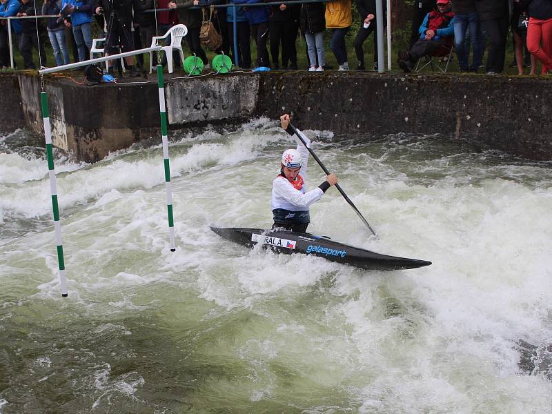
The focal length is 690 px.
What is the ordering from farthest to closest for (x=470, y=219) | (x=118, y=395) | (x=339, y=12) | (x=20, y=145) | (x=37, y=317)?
(x=20, y=145)
(x=339, y=12)
(x=470, y=219)
(x=37, y=317)
(x=118, y=395)

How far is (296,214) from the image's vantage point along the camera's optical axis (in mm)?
7926

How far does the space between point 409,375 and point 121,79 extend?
854 centimetres

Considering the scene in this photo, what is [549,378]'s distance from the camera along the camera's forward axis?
5418 mm

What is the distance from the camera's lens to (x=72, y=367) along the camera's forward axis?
18.8 feet

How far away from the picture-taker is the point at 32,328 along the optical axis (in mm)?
6445

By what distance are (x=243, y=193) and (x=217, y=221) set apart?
1.00 meters

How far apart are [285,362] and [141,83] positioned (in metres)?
7.36

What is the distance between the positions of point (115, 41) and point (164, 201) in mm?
4025

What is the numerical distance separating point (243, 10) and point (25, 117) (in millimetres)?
5416

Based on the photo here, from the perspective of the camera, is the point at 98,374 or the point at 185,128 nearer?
the point at 98,374

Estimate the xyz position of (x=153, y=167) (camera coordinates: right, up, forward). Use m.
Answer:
(-2.02, 0.65, 11.38)

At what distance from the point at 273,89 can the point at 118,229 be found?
4742 millimetres

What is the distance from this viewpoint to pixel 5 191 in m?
11.2

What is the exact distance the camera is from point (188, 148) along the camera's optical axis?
12.1 m

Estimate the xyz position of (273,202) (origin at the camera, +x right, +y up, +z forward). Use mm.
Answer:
(-28, 52, 7949)

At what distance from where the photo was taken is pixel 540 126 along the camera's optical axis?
993 centimetres

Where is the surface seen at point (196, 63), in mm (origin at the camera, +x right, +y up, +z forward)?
(-1435, 2578, 12422)

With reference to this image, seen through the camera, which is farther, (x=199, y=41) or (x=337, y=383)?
(x=199, y=41)

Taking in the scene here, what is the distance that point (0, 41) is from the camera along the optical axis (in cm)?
1541

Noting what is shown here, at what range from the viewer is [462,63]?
10.9 metres

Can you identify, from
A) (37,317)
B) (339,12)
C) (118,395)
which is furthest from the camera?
(339,12)
